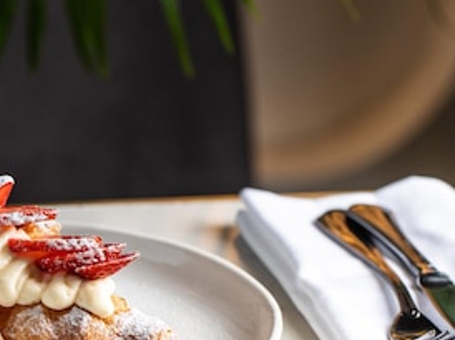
- Could you estimate how far the gold knife handle at pixel (396,242) is from the camera?
(1) 1.22 meters
(2) 0.57 meters
- (1) 1.22 meters
